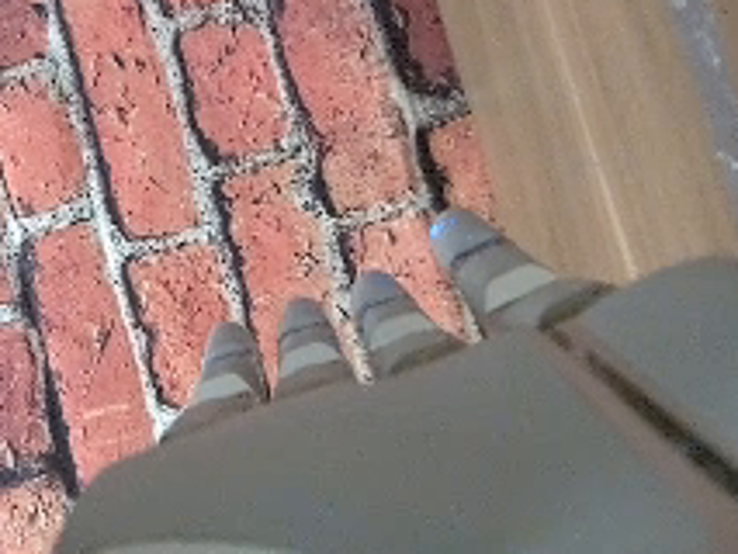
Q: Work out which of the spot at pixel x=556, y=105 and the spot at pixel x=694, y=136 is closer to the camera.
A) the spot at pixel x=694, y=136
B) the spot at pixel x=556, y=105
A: A)
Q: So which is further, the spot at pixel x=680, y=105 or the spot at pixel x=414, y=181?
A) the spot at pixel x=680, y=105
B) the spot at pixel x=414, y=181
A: B)
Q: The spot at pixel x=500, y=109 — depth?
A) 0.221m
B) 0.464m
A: B)
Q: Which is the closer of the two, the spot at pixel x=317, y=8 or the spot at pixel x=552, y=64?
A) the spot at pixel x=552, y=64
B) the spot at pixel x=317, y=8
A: A)
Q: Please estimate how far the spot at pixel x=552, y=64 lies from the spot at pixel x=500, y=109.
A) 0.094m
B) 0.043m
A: A)
